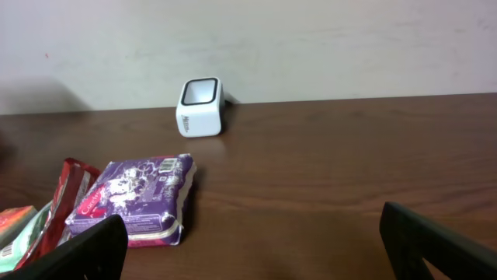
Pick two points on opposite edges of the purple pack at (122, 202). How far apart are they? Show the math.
Actual size ≈ 12.4 cm
Opposite edges: (79, 205), (185, 199)
Size in the image = √((185 - 79)² + (205 - 199)²) = 106 px
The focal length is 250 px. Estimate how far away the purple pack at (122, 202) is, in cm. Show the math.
Depth = focal length × actual size / size in the image = 250 × 12.4 / 106 = 29.2 cm
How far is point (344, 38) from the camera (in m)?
0.52
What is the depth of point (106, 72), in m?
0.67
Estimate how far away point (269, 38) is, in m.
0.54
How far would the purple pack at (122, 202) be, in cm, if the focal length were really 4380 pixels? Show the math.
Depth = focal length × actual size / size in the image = 4380 × 12.4 / 106 = 512.4 cm
